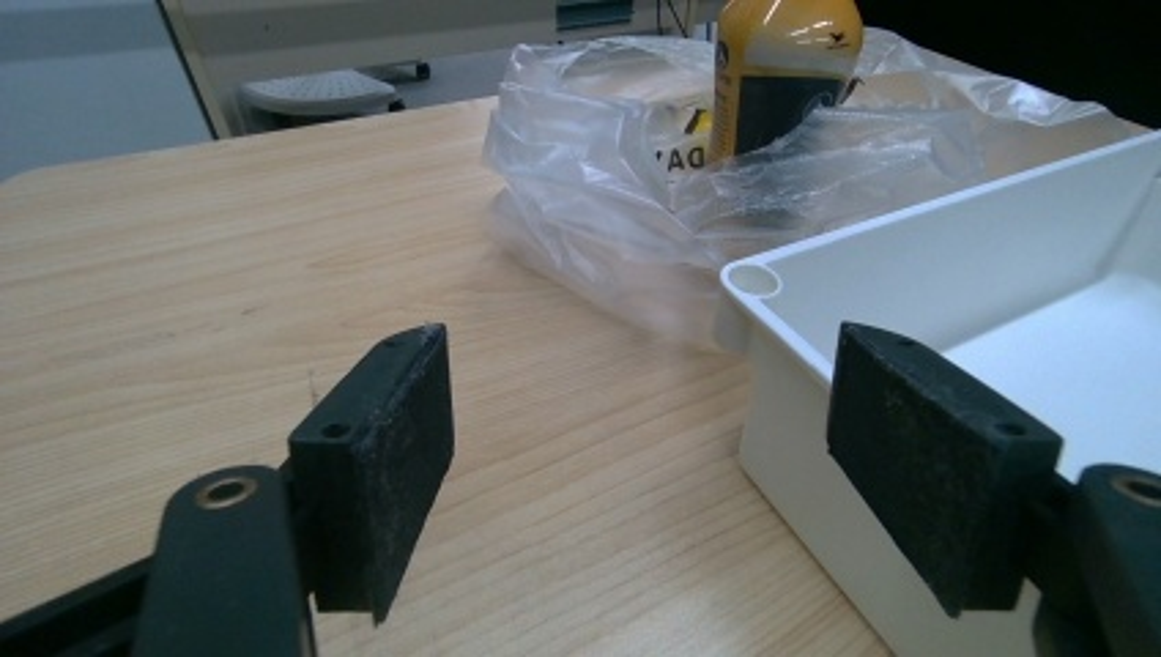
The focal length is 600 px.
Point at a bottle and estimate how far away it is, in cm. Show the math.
Position in the image: (787, 39)
Opposite edges: (716, 80), (847, 80)
Size in pixels = 847 − 716 = 131 px
Real size ≈ 5.1 cm
Depth = focal length × real size ÷ size in pixels = 600 × 5.1 ÷ 131 = 23.4 cm
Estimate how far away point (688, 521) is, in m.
0.21
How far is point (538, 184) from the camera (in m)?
0.23
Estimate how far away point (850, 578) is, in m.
0.19
